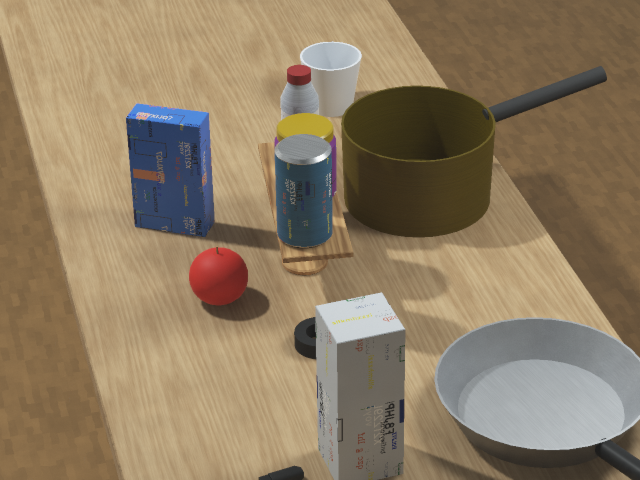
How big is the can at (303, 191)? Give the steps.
Actual size ~ 13.3 cm
Edge pixels: (302, 134), (304, 247)
Size in the image = sqrt((304 - 302)**2 + (247 - 134)**2) = 113 px
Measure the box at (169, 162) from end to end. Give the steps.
Actual size ~ 16.9 cm
Edge pixels: (167, 107), (173, 232)
Size in the image = sqrt((173 - 167)**2 + (232 - 107)**2) = 125 px
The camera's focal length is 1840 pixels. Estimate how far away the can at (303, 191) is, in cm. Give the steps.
Distance from the camera = focal length * actual size / size in the image = 1840 * 13.3 / 113 = 216.6 cm
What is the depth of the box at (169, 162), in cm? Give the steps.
Distance from the camera = focal length * actual size / size in the image = 1840 * 16.9 / 125 = 248.8 cm
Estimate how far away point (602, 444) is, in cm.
195.1
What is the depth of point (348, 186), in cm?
240.0
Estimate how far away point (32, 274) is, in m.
3.88
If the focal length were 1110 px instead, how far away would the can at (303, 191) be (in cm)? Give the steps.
Distance from the camera = focal length * actual size / size in the image = 1110 * 13.3 / 113 = 130.6 cm
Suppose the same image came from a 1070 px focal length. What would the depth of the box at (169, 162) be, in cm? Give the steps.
Distance from the camera = focal length * actual size / size in the image = 1070 * 16.9 / 125 = 144.7 cm
